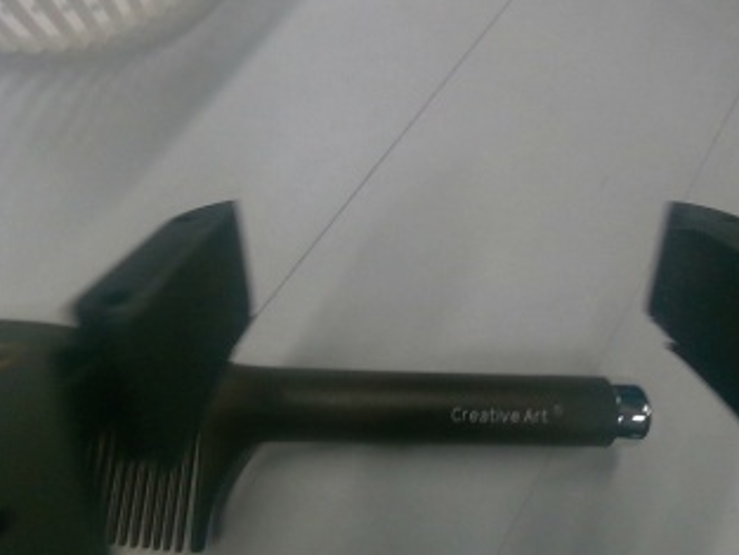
In this picture, how far from the camera is the dark brush near (x=390, y=409)? Approx. 12.9 centimetres
What is the distance between the camera and pixel (x=360, y=303)? Approx. 15.2 centimetres
From this vantage point, how far off is pixel (x=234, y=362)? Approx. 14.6 centimetres
Q: distance between pixel (x=520, y=482) and the dark brush near (x=390, y=409)? Approx. 4.6 centimetres
Is pixel (x=308, y=456) farther from the camera than pixel (x=652, y=31), or is it the other way around? Pixel (x=652, y=31)
Work out how far pixel (x=220, y=31) is from the camera's viewpoint. Approx. 17.4 centimetres
What depth would a depth sensor at the camera report for pixel (x=520, y=482)? Approx. 14.1 centimetres
